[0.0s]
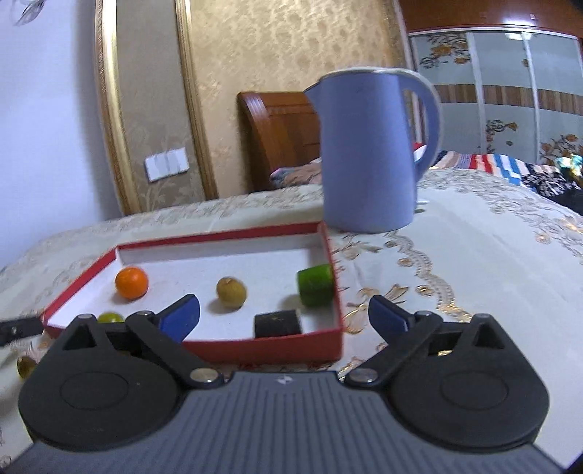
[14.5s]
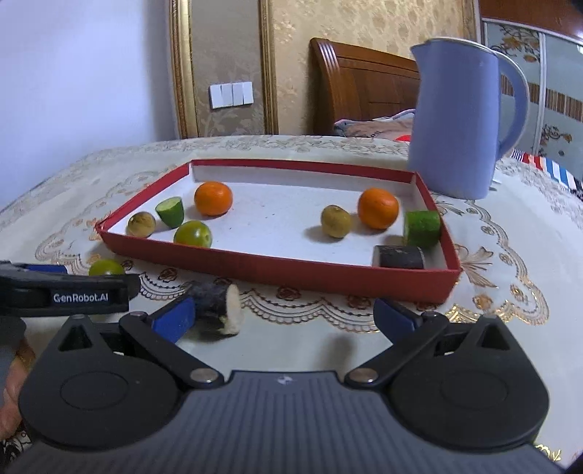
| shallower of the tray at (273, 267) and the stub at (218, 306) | the stub |
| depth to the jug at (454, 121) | 30 cm |
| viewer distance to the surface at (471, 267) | 21 cm |
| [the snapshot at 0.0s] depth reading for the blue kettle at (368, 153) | 34 cm |
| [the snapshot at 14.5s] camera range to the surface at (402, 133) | 102 cm |
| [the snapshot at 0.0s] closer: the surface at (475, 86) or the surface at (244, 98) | the surface at (244, 98) |
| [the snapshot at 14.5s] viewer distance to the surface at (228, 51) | 84 cm |
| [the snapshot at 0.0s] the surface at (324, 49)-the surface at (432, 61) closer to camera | the surface at (324, 49) |
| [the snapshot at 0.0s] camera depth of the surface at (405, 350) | 6 cm |
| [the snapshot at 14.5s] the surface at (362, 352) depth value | 15 cm |
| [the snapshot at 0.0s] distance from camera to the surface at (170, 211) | 64 cm |
